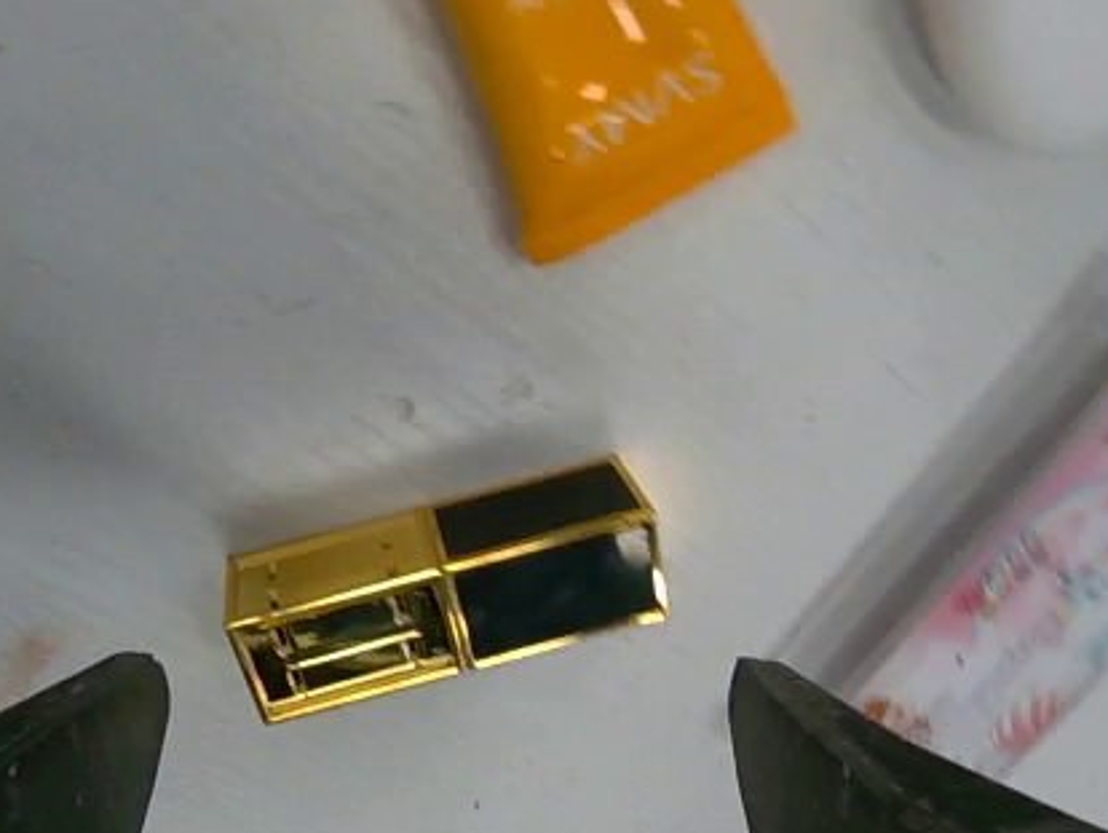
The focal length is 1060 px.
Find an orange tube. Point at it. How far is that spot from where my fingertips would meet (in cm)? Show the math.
Where the fingertips would meet: at (442, 680), depth ≈ 14.9 cm
Orange tube: at (627, 84), depth ≈ 15.0 cm
Forward = object depth - fingertip depth = 15.0 - 14.9 = 0.1 cm
Right of the fingertips ≈ 2.6 cm
Down from the fingertips ≈ -8.5 cm
Distance = √(forward² + right² + down²) = √(0.1² + 2.6² + (-8.5)²) = 8.9 cm
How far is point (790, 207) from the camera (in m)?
0.18
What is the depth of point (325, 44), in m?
0.15
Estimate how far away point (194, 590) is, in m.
0.20
